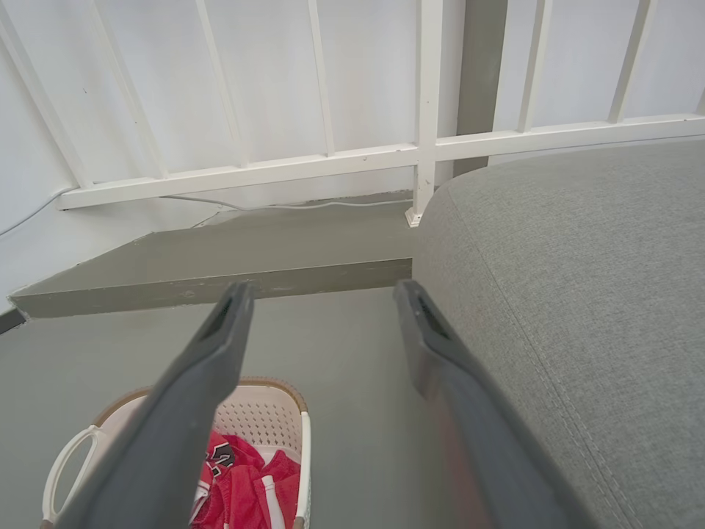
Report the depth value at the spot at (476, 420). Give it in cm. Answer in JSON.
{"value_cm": 6.8}
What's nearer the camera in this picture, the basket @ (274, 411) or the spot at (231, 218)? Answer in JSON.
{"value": "basket @ (274, 411)"}
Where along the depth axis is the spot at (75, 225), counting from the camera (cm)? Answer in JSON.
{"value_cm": 81.4}
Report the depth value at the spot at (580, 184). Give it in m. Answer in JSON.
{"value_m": 0.382}
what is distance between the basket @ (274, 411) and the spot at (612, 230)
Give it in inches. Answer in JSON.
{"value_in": 16.6}
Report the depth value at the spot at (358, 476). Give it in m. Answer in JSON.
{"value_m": 0.487}
